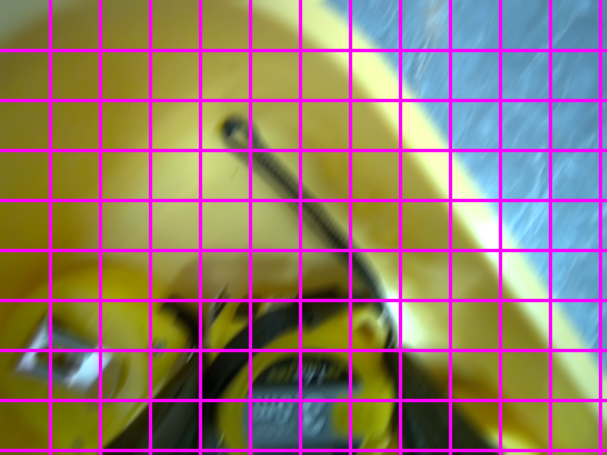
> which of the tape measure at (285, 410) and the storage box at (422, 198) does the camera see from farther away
tape measure
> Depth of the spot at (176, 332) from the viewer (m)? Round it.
0.09
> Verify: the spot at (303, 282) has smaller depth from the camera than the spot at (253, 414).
no
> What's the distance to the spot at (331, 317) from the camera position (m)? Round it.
0.08
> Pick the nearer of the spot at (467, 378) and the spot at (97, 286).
spot at (97, 286)
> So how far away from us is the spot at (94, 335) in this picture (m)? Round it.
0.08
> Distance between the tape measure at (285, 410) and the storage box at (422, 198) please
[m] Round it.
0.07
